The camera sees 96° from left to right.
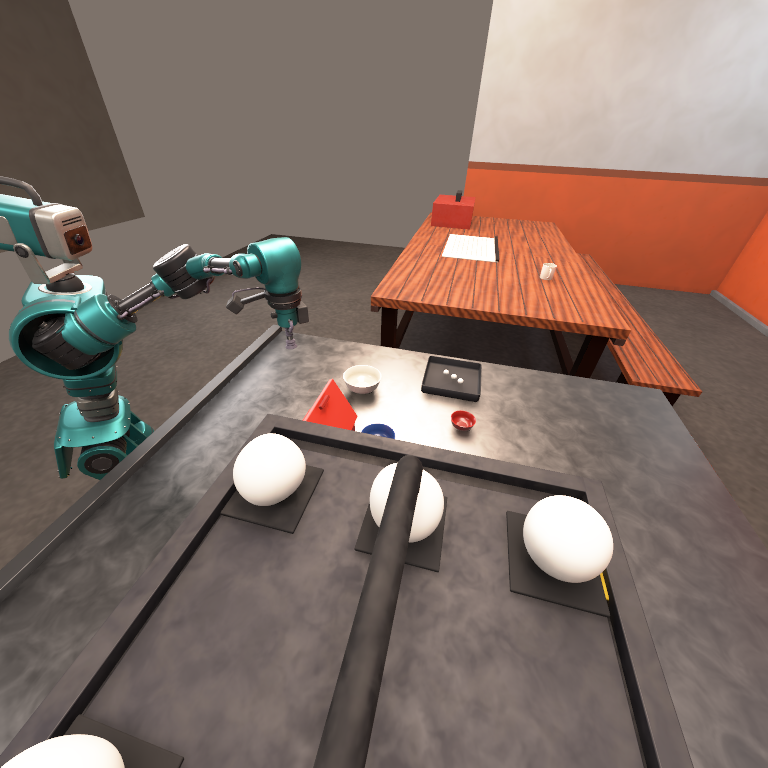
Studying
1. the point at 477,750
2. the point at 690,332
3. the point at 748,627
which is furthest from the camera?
the point at 690,332

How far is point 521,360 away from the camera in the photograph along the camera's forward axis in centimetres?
300.7

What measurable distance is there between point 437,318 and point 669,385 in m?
2.096

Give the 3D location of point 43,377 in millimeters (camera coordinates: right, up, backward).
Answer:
(-2589, 49, -2592)

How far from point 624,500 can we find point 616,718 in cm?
59.3

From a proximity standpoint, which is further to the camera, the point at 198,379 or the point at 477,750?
the point at 198,379

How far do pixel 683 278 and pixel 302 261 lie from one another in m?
5.111

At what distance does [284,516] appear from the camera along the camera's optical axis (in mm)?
566

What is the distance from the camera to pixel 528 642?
44.4cm

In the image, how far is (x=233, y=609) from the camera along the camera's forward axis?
18.21 inches

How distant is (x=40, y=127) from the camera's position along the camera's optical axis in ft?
16.504

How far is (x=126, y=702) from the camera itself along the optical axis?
15.19 inches

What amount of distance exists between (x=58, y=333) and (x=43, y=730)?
0.672 metres

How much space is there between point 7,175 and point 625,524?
7769 millimetres

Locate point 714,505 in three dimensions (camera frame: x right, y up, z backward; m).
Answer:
(0.834, -0.307, -0.860)

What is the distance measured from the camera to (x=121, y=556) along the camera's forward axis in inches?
28.08

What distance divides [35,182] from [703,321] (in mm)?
9129

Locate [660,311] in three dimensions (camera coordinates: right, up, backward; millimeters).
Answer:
(3208, 841, -3955)

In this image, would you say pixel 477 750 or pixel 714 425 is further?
pixel 714 425

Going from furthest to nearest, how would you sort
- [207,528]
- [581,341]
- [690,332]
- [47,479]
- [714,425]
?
[690,332]
[581,341]
[714,425]
[47,479]
[207,528]

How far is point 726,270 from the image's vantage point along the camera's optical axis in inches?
167.37

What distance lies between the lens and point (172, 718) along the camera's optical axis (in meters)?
0.377

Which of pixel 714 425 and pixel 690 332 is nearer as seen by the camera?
pixel 714 425
